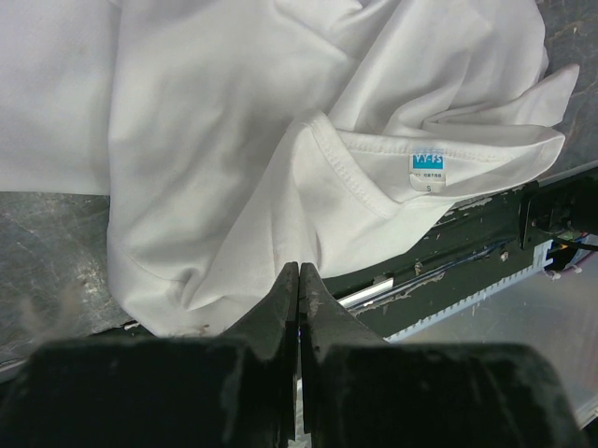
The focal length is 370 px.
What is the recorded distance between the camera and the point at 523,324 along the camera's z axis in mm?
494

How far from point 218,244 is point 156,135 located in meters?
0.07

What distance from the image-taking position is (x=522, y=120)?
32.2 centimetres

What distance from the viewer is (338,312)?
94mm

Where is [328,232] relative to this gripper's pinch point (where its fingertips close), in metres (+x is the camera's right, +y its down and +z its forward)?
(0.018, -0.013, 0.089)

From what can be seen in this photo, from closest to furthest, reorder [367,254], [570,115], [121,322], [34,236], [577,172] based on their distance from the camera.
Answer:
[34,236], [121,322], [367,254], [570,115], [577,172]

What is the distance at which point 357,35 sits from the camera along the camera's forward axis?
0.25 meters

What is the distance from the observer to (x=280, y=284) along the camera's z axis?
11.6cm

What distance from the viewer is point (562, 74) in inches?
12.79

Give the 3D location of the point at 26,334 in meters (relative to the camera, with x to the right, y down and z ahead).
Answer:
(-0.171, 0.069, 0.222)

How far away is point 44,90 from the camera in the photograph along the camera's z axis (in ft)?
0.62

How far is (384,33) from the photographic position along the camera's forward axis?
0.24 meters

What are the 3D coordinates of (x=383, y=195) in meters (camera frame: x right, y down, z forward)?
(0.052, -0.018, 0.239)

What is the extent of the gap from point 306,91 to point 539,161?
18.6cm

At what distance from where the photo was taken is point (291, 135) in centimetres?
20.9

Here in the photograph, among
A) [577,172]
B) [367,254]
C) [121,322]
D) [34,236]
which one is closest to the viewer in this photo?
[34,236]

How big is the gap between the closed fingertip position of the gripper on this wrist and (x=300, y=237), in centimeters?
6.6

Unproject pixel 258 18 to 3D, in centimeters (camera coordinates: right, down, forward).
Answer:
(-2.7, -12.1, 21.3)

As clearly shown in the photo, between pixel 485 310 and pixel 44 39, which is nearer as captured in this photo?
pixel 44 39

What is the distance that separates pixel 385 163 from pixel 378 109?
0.06 m

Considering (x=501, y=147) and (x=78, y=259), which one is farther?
(x=501, y=147)

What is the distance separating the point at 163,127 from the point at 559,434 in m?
0.22

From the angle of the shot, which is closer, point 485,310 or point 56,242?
point 56,242

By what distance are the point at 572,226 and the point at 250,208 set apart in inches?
16.49

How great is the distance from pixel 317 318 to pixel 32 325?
0.722ft

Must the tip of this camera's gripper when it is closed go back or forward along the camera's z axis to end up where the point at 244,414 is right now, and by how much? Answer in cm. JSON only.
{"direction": "back", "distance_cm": 11.2}

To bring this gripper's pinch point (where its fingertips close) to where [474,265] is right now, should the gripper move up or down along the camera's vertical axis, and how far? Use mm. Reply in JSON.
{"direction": "down", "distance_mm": 27}
